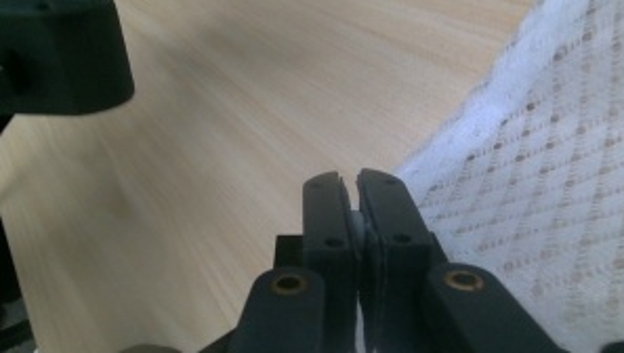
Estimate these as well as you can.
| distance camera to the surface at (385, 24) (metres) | 0.16 |
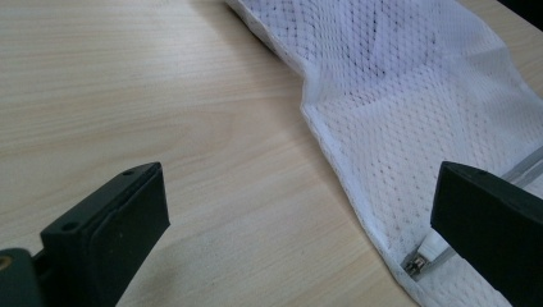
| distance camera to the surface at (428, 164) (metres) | 0.18 |
